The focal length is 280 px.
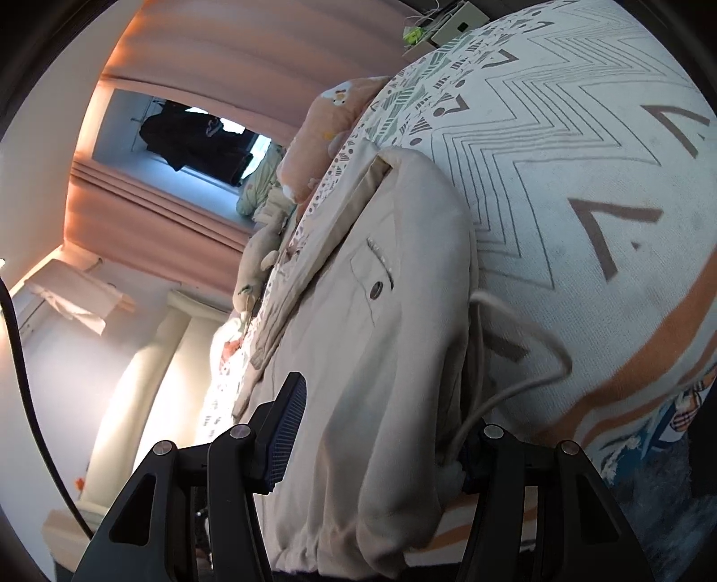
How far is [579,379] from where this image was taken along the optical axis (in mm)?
60

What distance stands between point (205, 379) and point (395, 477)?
173.9cm

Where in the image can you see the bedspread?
[583,157]

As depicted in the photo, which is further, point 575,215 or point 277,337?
point 277,337

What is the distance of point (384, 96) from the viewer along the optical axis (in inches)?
21.21

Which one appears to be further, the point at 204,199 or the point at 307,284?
the point at 204,199

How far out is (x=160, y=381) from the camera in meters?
1.293

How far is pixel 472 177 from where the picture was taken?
13.6cm

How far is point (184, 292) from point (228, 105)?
1427mm

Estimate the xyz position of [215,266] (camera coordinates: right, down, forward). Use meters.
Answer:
(-1.074, -0.301, 1.787)

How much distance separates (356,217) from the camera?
314 millimetres

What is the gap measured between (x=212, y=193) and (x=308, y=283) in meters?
2.122

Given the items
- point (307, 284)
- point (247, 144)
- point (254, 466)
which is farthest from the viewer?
point (247, 144)

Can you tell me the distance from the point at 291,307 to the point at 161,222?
70.51 inches

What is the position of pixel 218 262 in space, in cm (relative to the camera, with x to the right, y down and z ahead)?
(-104.1, -32.6, 176.7)

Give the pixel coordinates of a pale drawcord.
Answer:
(520, 387)

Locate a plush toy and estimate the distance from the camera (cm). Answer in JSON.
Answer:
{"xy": [258, 264], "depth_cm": 141.8}

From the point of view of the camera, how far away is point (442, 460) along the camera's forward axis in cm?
7.1

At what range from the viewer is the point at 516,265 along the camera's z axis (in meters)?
0.095

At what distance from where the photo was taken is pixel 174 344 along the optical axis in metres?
1.560
